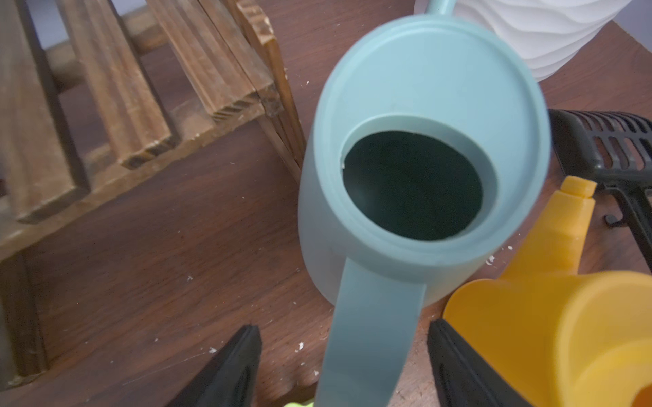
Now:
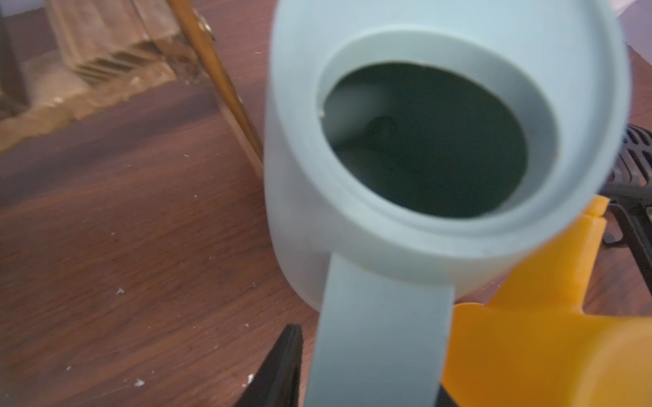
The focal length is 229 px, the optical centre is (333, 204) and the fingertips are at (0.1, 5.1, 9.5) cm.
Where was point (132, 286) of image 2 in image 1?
[199, 273]
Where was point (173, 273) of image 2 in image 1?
[231, 262]
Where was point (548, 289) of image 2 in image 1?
[549, 257]
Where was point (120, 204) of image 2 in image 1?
[182, 207]
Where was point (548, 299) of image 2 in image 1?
[550, 265]
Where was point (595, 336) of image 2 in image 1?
[574, 289]
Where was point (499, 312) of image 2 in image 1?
[509, 282]
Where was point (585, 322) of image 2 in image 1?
[571, 280]
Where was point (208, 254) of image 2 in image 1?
[258, 245]
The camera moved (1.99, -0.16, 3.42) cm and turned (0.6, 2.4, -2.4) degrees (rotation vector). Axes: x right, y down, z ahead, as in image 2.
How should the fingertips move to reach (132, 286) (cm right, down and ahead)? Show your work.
Same point in image 1: (199, 273)
Lens distortion: small
With the camera's turn undone = (199, 273) rotated by (-0.6, -2.4, 2.4) degrees = (182, 271)
Parallax in x = 182 − 132 = 50 px
Pixels from centre = 182 − 333 = -151 px
Depth = (focal length × move right − pixels from centre × move ahead) / parallax = (229 × 1.99 − (-151) × 3.42) / 50 = (455.71 − (-516.42)) / 50 = 972.13 / 50 = 19.4 cm
Right of the camera ≈ -17.1 cm
Down from the camera ≈ 6.5 cm
From the fingertips = (right, down, depth) − fingertips = (-17.1, 6.5, 19.4) − (0.1, 5.1, 9.5) = (-17.2, 1.4, 9.9) cm
Between the fingers? no
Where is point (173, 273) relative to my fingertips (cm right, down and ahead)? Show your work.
Same point in image 1: (231, 262)
Lens distortion: small
With the camera's turn undone = (231, 262) rotated by (-0.6, -2.4, 2.4) degrees = (217, 261)
Parallax in x = 217 − 173 = 44 px
Pixels from centre = 217 − 333 = -116 px
Depth = (focal length × move right − pixels from centre × move ahead) / parallax = (229 × 1.99 − (-116) × 3.42) / 44 = (455.71 − (-396.72)) / 44 = 852.43 / 44 = 19.4 cm
Right of the camera ≈ -13.6 cm
Down from the camera ≈ 5.5 cm
From the fingertips = (right, down, depth) − fingertips = (-13.6, 5.5, 19.4) − (0.1, 5.1, 9.5) = (-13.7, 0.4, 9.9) cm
Between the fingers? no
